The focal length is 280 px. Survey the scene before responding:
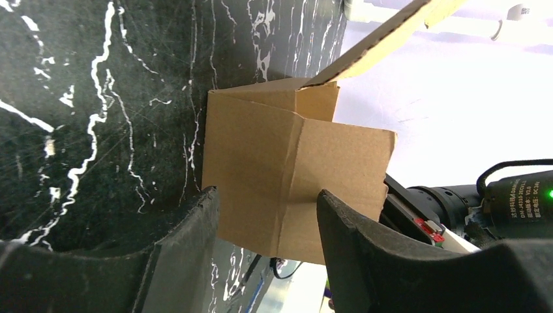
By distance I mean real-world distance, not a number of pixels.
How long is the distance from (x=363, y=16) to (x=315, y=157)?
48.6 cm

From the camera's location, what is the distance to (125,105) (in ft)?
0.335

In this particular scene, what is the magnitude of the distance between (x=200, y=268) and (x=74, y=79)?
3.13 inches

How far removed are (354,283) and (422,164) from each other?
723 millimetres

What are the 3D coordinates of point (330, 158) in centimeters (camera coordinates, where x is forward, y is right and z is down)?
(14.5, 3.0, -0.1)

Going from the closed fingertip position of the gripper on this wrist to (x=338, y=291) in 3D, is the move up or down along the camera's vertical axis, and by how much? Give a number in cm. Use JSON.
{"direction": "down", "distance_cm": 3.1}

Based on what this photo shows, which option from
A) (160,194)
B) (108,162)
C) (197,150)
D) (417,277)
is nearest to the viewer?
(417,277)

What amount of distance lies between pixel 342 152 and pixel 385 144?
22 mm

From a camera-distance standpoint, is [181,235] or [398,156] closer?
[181,235]

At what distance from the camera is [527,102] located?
0.590 meters

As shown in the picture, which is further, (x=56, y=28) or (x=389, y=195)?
(x=389, y=195)

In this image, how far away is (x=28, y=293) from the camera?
0.123 ft

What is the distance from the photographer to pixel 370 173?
14.8 cm

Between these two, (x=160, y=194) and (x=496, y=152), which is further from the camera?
(x=496, y=152)

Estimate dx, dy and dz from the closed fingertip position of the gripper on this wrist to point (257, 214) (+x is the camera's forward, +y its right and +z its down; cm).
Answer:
(1.4, -0.6, 1.4)

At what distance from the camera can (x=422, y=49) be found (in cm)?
62.2

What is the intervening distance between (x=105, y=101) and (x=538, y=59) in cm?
77.4

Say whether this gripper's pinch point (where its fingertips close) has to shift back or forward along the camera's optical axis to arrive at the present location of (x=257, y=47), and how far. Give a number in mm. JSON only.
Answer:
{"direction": "forward", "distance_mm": 51}

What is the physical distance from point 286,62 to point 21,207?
0.240m

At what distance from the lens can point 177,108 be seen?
132 millimetres

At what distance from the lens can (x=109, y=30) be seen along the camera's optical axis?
0.088 metres

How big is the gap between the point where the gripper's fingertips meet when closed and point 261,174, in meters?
0.011

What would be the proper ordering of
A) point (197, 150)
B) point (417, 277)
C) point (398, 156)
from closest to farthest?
point (417, 277)
point (197, 150)
point (398, 156)

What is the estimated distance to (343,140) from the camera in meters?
0.142

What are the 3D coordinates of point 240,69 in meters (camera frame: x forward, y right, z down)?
(0.184, -0.020, -0.058)

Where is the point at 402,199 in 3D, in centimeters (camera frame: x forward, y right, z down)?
(19.7, 9.2, 2.8)

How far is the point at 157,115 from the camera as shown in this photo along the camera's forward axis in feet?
0.393
